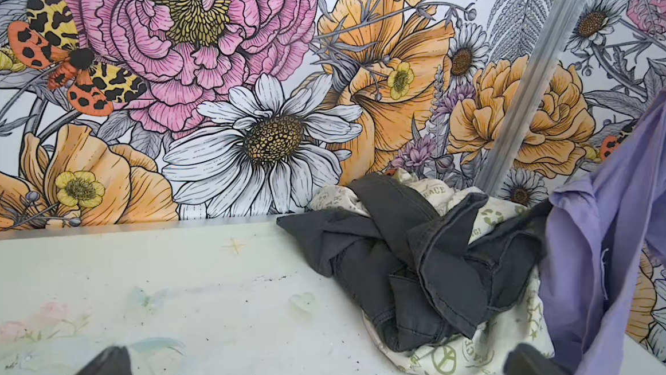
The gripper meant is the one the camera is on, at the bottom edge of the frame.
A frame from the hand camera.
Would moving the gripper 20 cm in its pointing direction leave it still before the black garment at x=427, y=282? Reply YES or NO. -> YES
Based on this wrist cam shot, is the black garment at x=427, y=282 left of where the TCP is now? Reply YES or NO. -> NO
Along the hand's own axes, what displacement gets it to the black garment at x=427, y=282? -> right 12.3 cm, then down 22.9 cm, then forward 26.0 cm
